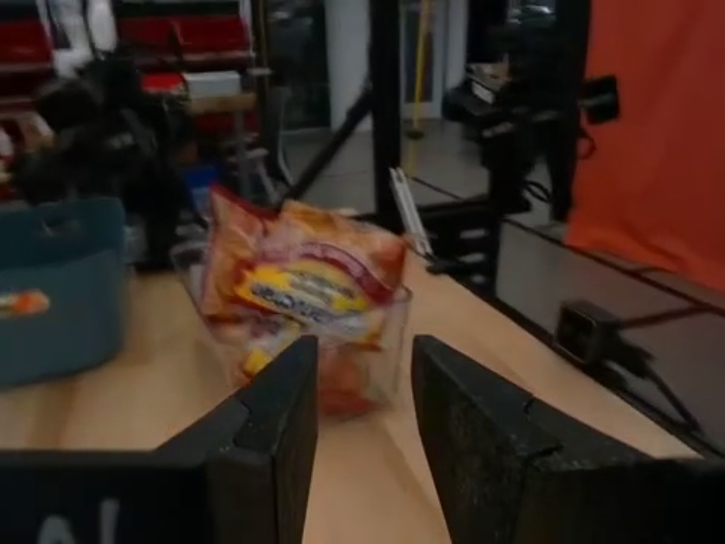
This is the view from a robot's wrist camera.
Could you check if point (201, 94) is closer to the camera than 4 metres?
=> Yes
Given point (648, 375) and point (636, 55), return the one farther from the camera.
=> point (636, 55)
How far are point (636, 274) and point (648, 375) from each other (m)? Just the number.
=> 2.59
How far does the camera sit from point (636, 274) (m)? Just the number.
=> 2.71
